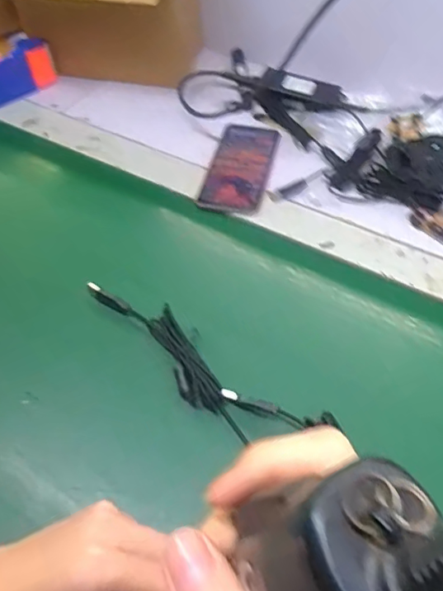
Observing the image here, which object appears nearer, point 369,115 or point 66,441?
point 369,115

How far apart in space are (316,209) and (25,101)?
0.435 meters

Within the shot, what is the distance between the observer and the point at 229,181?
60.4 cm

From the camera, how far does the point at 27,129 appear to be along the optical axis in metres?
0.679

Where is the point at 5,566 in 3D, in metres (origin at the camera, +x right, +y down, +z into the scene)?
(-0.122, 0.152, 0.346)

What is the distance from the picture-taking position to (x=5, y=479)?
0.763 m

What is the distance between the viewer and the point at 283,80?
2.170ft

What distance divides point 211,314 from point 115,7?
44.8 centimetres

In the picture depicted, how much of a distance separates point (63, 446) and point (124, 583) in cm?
47.1

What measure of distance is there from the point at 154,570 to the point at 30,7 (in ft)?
2.047

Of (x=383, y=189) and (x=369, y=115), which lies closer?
(x=383, y=189)

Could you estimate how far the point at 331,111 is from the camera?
2.111 ft

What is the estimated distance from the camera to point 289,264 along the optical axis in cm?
57.5

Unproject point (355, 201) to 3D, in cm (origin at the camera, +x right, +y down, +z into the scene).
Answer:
(15.7, -10.9, 58.2)

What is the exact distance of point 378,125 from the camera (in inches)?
23.79

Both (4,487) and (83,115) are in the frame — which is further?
(4,487)

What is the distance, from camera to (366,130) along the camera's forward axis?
0.610 metres

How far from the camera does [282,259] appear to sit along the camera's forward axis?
578 millimetres

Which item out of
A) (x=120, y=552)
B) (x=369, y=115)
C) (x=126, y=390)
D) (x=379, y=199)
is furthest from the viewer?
(x=126, y=390)

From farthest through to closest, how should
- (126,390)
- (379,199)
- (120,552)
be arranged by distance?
(126,390), (379,199), (120,552)

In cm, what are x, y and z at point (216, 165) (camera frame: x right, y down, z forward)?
(-0.6, -15.9, 61.6)

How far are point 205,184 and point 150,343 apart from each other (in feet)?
0.770

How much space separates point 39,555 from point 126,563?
0.195 ft
